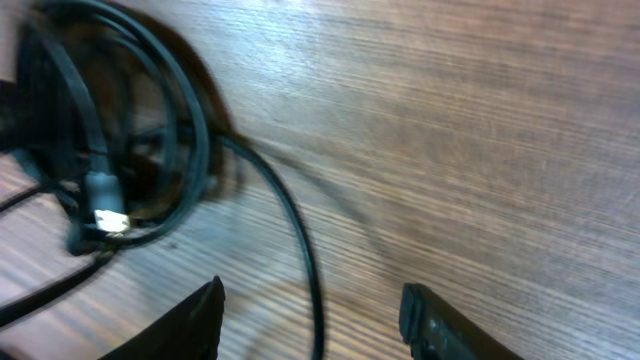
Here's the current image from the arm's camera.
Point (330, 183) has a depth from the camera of 0.143 meters.
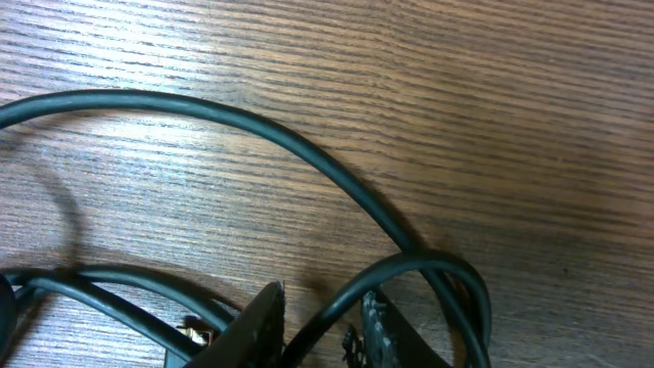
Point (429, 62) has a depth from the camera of 0.101 meters.
